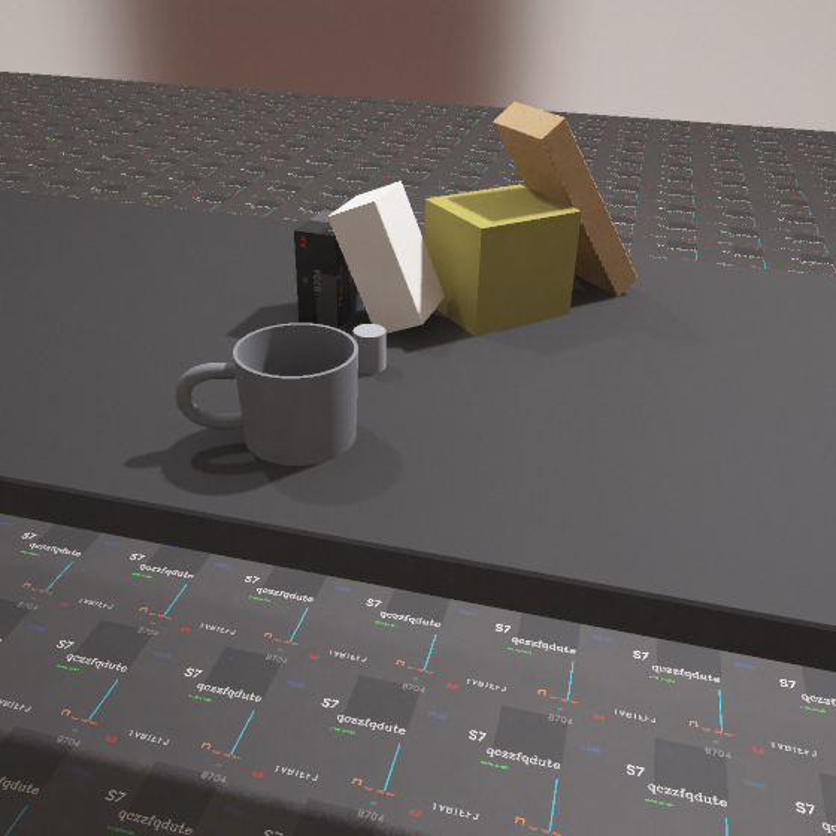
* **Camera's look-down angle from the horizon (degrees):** 31
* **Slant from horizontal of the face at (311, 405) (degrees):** 88
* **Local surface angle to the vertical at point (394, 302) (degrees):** 0
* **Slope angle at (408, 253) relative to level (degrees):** 67
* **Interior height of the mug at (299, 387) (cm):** 6
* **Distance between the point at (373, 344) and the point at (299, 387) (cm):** 13
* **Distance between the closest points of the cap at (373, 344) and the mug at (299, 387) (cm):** 6
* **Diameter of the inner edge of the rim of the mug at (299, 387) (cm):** 7
